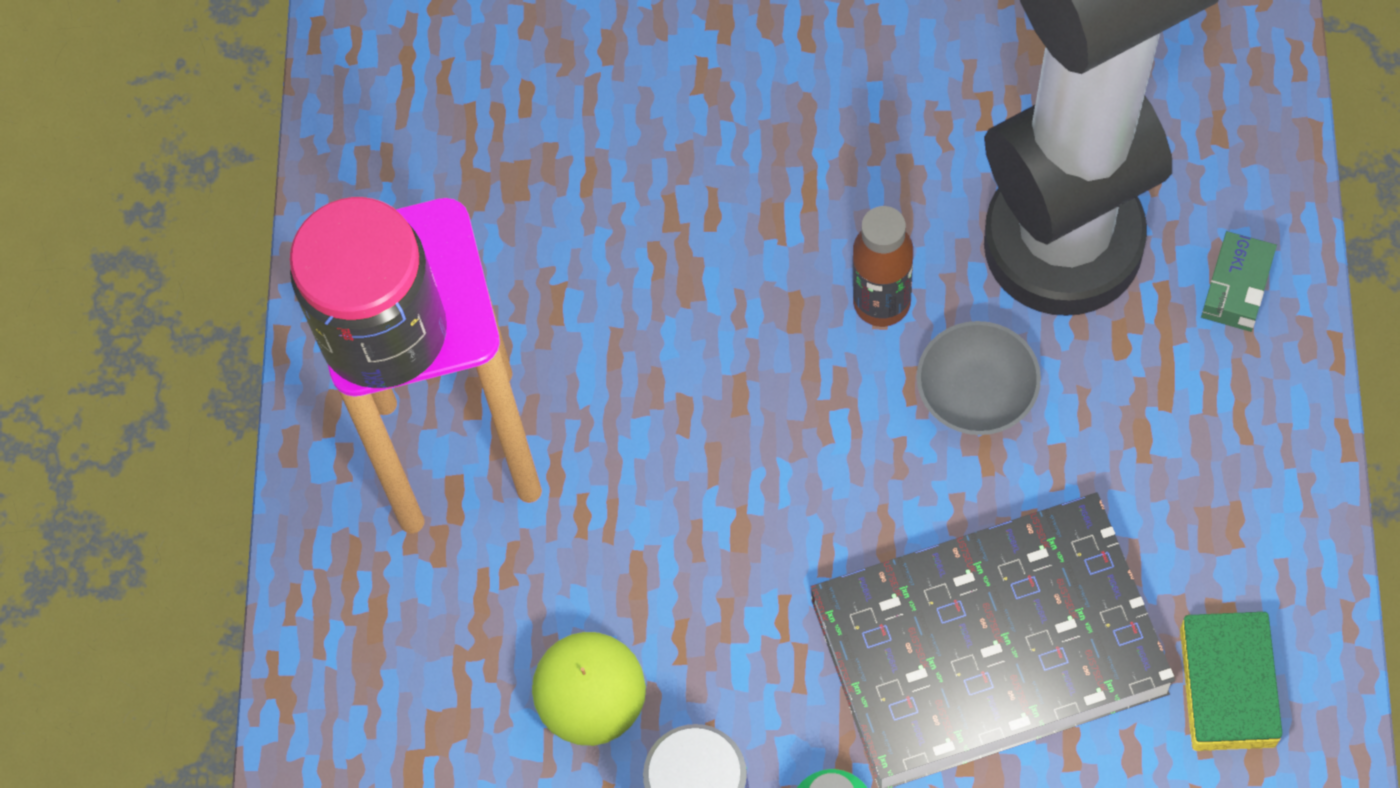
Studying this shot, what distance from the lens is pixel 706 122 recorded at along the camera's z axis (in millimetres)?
2038

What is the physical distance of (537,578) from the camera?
6.249ft

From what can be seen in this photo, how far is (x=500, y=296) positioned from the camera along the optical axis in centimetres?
199.1

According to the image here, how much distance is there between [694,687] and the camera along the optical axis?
186.8cm

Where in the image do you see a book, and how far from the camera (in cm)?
[990,641], 183.4 cm

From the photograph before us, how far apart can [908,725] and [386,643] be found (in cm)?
37.0

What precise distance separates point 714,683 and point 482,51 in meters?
0.535

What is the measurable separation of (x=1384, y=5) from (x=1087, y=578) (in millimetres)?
1262

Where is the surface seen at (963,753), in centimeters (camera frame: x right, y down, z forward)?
(17.7, 24.1, 181.7)

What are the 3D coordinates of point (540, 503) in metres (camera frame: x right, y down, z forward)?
(-0.114, 0.078, 1.926)

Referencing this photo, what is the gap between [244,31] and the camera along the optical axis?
2951mm

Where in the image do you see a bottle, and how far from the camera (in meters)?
[882, 268], 1.880 meters

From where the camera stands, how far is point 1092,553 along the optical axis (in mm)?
1855

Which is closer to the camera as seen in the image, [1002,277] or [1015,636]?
[1015,636]

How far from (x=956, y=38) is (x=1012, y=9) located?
5.0cm

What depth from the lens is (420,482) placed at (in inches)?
76.28

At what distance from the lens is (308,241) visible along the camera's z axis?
159.1 cm

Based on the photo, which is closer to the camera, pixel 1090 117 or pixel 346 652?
pixel 1090 117
